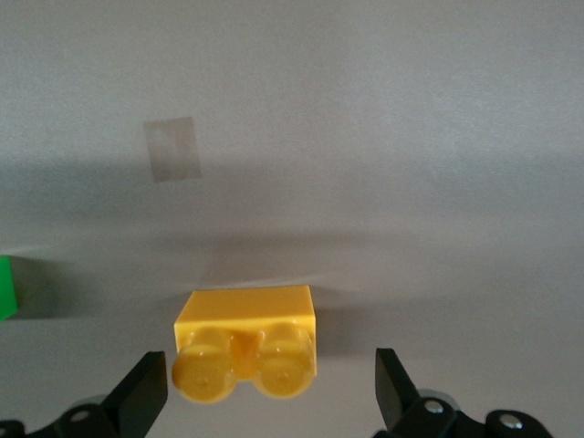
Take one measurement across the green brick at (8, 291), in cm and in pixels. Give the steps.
Actual size ≈ 3.0 cm
Opposite edges: (8, 257), (8, 317)
Apparent size = 317 - 257 = 60 px
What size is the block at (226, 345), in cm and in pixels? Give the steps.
Actual size ≈ 5.9 cm
Opposite edges: (177, 348), (315, 341)
Apparent size = sqrt((315 - 177)^2 + (348 - 341)^2) = 138 px
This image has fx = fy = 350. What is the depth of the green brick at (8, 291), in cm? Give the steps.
Depth = focal length * actual size / apparent size = 350 * 3.0 / 60 = 17.5 cm
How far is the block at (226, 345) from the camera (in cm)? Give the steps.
Depth = focal length * actual size / apparent size = 350 * 5.9 / 138 = 15.0 cm
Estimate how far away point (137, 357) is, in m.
0.192
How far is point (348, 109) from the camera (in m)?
0.174
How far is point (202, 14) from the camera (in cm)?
16.2
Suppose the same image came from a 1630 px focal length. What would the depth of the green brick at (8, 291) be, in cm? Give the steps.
Depth = focal length * actual size / apparent size = 1630 * 3.0 / 60 = 81.5 cm
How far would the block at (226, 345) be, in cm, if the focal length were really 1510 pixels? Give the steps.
Depth = focal length * actual size / apparent size = 1510 * 5.9 / 138 = 64.6 cm
